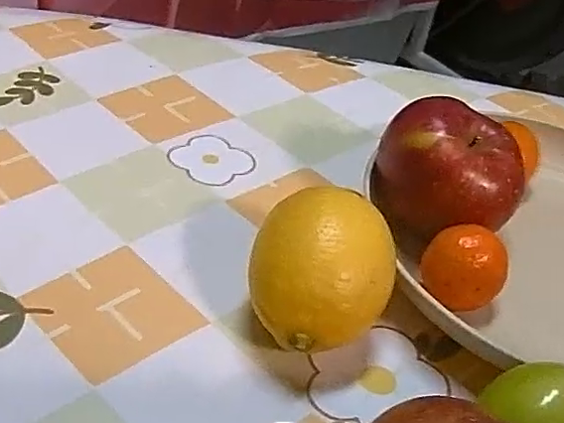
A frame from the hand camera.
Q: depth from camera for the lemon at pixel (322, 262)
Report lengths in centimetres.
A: 25.4 cm
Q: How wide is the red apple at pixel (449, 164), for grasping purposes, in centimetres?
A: 6.5 cm
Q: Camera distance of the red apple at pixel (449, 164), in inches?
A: 12.1 in
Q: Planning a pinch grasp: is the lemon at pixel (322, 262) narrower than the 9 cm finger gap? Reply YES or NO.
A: YES
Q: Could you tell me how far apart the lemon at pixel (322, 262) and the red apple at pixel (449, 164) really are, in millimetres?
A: 83 mm
